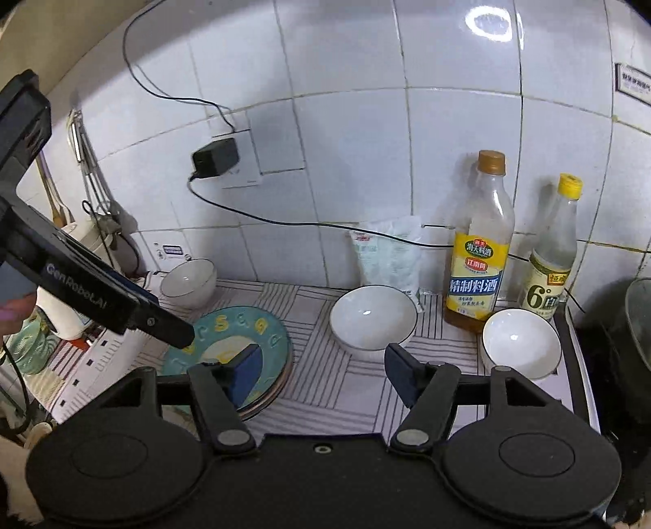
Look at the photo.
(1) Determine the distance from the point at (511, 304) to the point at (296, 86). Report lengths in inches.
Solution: 18.6 in
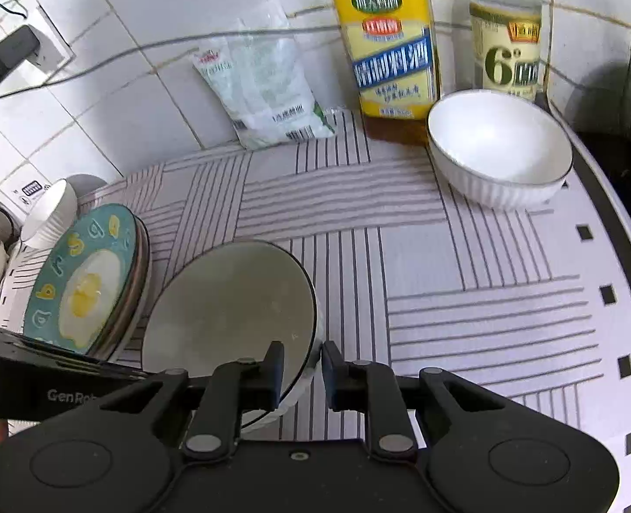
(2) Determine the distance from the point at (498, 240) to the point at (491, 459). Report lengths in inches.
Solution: 8.2 in
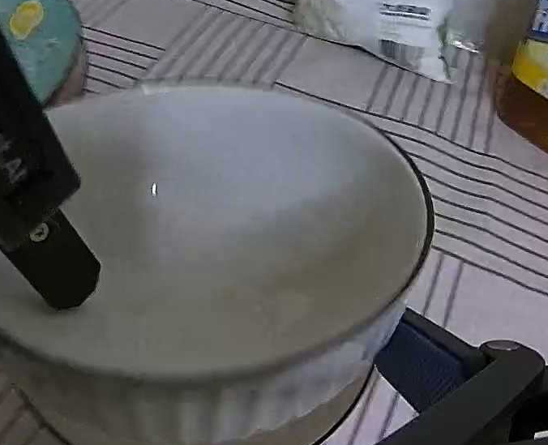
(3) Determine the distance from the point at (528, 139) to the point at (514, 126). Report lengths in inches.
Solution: 0.4 in
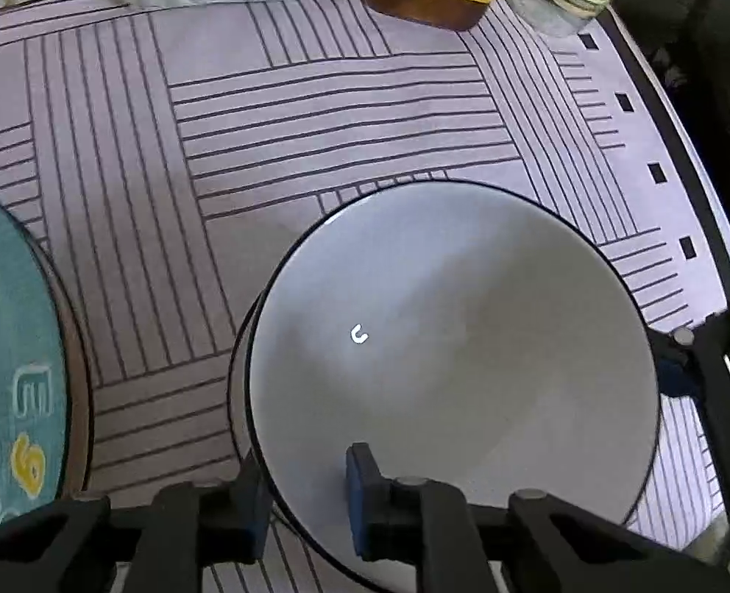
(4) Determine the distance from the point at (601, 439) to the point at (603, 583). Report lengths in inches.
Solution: 3.6 in
